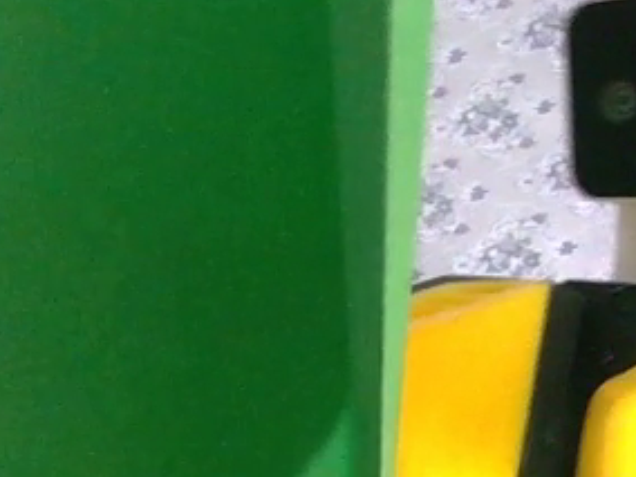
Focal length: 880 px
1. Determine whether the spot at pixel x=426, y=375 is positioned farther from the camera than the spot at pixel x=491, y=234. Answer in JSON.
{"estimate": false}
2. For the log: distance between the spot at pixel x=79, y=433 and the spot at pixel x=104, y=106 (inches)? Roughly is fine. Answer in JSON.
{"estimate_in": 2}
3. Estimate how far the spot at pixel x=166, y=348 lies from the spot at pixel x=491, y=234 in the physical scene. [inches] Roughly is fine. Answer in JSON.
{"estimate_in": 23}
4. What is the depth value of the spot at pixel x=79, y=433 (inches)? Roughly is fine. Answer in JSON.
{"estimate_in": 5}
